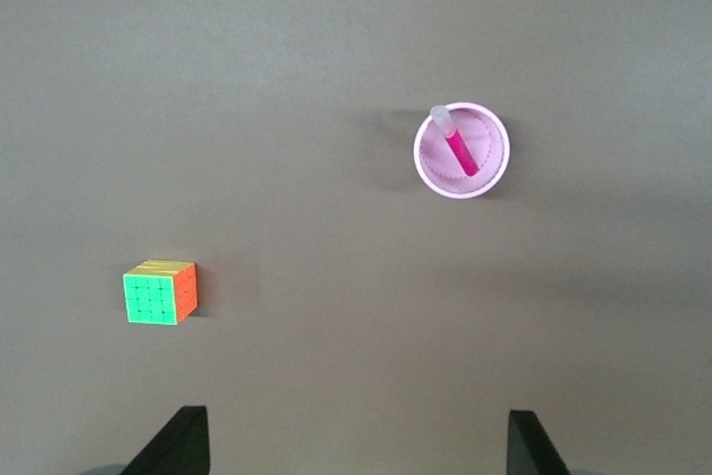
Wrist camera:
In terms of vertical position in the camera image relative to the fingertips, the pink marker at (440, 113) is further up.
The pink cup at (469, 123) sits 449 millimeters from the gripper's fingertips.
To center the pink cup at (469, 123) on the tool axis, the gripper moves 97 millimeters to the right and 163 millimeters up.
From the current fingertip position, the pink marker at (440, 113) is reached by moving 56 millimeters to the right, 157 millimeters up and 313 millimeters forward.
